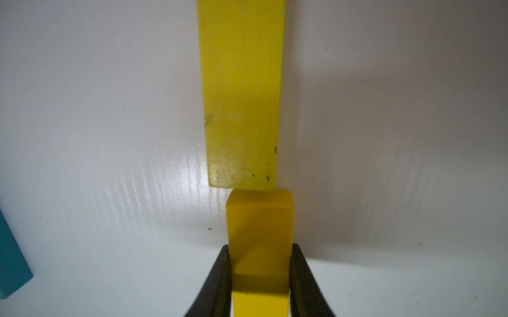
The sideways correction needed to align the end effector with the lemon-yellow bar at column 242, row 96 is 7 millimetres left.
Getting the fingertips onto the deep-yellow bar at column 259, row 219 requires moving 0 millimetres right, 30 millimetres up and 5 millimetres back.
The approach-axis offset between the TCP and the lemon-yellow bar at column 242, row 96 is 8 millimetres.
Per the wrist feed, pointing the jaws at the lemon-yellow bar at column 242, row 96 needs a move up.
